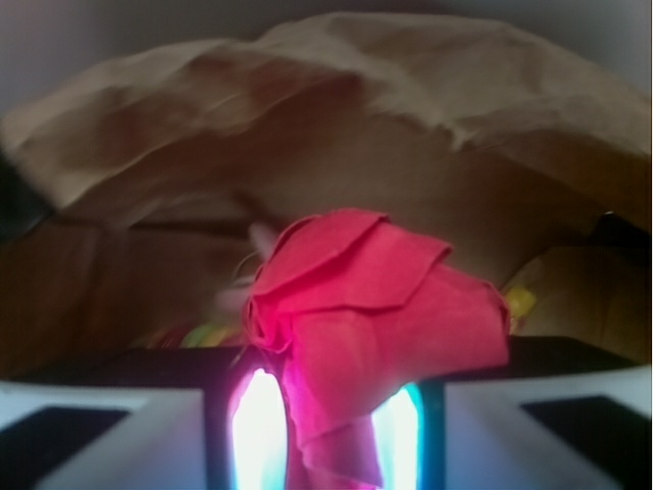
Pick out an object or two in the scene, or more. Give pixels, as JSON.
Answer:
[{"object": "red paper", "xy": [372, 316]}]

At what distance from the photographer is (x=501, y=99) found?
2.84 inches

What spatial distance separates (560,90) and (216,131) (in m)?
0.074

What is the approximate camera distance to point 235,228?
0.168 m

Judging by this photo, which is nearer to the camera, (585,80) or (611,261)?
(585,80)

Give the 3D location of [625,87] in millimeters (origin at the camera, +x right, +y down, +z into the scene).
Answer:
(69, -35, 64)

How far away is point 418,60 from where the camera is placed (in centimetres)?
7.2

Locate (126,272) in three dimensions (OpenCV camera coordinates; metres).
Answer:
(-0.093, 0.012, 0.167)

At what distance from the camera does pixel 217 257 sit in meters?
0.168

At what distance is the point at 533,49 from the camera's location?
68mm

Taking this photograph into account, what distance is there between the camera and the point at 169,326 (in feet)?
0.537

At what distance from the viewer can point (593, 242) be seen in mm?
162

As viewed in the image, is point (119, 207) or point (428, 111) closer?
point (428, 111)

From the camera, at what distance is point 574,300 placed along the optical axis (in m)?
0.161

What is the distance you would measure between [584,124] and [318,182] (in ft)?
0.332
